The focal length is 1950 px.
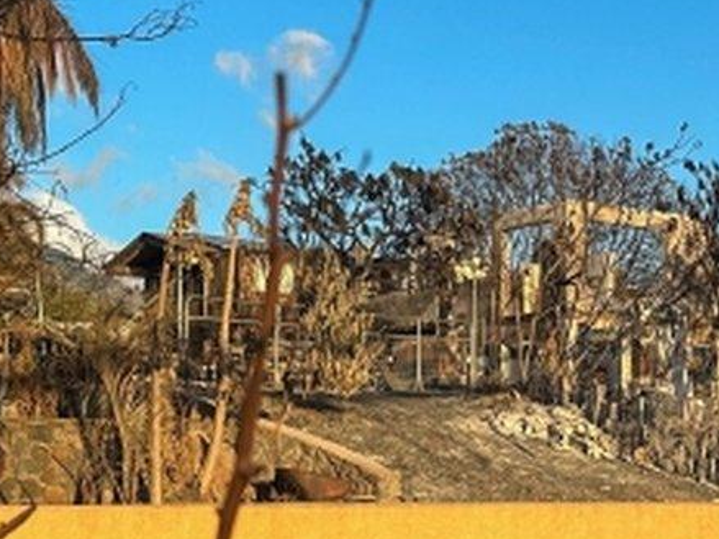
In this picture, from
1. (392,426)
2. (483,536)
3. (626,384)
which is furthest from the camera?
(626,384)

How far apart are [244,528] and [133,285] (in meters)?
17.7

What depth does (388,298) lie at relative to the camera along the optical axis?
30.4 meters

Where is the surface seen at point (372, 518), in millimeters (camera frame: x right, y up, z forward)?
(89, -1686, 13235)

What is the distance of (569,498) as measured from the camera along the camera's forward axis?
20409mm

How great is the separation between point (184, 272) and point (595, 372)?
6670 millimetres

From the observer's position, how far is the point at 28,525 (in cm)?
1219

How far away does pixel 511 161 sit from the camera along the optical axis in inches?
1276

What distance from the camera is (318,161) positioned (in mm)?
31253

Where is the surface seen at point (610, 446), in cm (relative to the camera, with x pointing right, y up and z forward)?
(306, -216, 2370)

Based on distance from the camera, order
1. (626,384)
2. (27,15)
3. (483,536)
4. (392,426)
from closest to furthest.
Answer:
(483,536), (27,15), (392,426), (626,384)

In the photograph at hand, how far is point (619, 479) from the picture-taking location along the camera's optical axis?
22035mm

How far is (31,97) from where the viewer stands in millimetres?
28082

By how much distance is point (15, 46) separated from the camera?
27.3m

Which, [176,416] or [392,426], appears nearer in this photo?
[176,416]

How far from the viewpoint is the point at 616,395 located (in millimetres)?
25332

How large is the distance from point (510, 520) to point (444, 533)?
1.82ft

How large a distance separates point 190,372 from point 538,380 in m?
7.05

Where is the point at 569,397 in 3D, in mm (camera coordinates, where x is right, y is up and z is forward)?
(2785, -1699, 25838)

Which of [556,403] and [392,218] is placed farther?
[392,218]

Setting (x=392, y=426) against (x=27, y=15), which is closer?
(x=27, y=15)

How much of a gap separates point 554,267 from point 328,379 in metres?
6.23

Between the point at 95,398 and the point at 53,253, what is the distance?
7.17 meters
